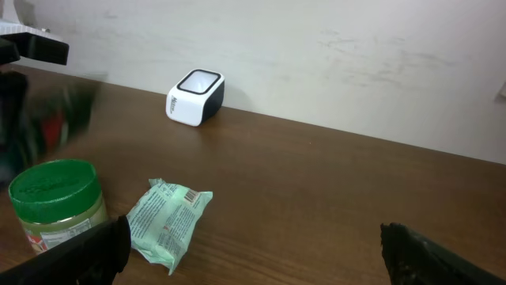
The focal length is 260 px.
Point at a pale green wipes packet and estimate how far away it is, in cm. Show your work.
Location: (164, 216)
Opposite edges: (145, 257), (179, 185)
Apparent size = sqrt((179 - 145)^2 + (257 - 185)^2) = 80 px
Actual size: about 9.0 cm
Distance from the camera = focal length * actual size / apparent size = 260 * 9.0 / 80 = 29.2 cm
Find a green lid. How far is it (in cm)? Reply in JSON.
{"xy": [55, 191], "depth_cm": 20.7}
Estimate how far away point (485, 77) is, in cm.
48.7
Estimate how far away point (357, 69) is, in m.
0.538
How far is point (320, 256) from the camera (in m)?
0.293
